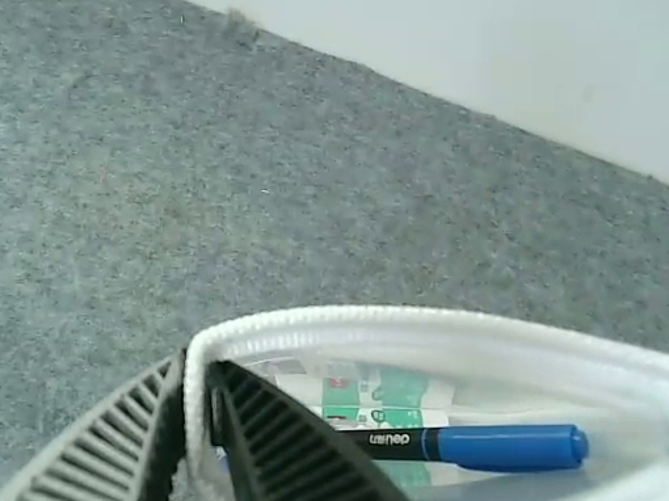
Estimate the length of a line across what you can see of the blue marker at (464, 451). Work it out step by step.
Physical size: about 1.1 cm
Edge pixels: (464, 426), (464, 467)
Apparent size = 467 - 426 = 41 px
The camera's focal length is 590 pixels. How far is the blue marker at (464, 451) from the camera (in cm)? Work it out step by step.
Depth = focal length * physical size / apparent size = 590 * 1.1 / 41 = 15.8 cm
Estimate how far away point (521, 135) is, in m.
0.397
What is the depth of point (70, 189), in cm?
34.5
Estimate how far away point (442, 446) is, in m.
0.161
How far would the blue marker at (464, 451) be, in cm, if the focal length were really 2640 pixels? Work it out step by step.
Depth = focal length * physical size / apparent size = 2640 * 1.1 / 41 = 70.8 cm
